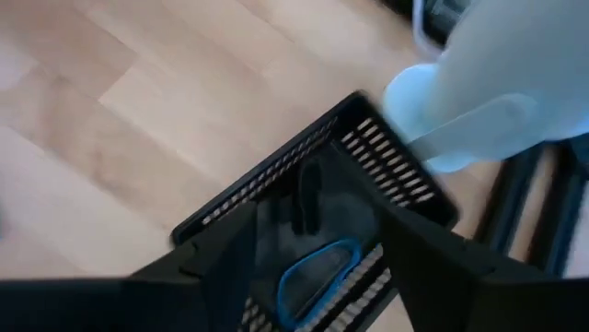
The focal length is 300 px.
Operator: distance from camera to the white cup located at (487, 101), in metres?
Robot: The depth is 0.168 m.
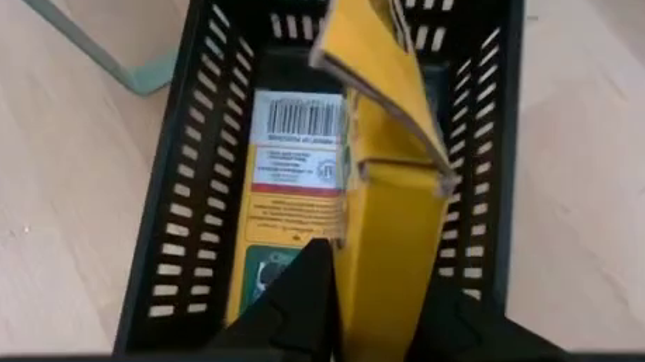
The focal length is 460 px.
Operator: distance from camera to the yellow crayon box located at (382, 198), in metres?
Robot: The depth is 0.053 m.
